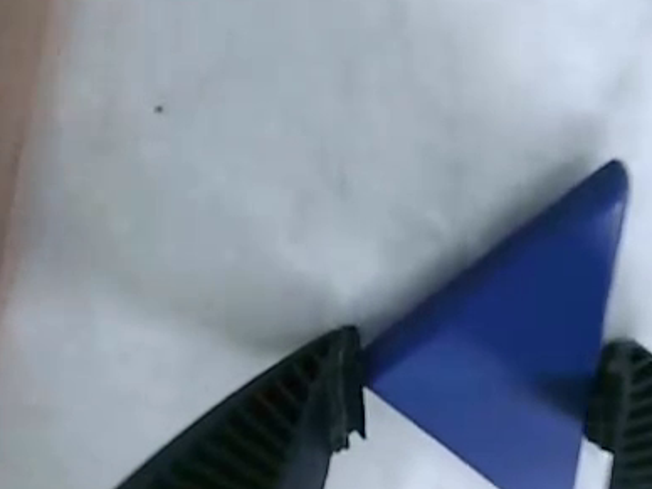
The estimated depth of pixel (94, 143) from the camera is 100 mm.
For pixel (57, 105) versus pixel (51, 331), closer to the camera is pixel (57, 105).
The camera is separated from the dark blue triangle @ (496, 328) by 102 mm.
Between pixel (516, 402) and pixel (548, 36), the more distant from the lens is pixel (516, 402).
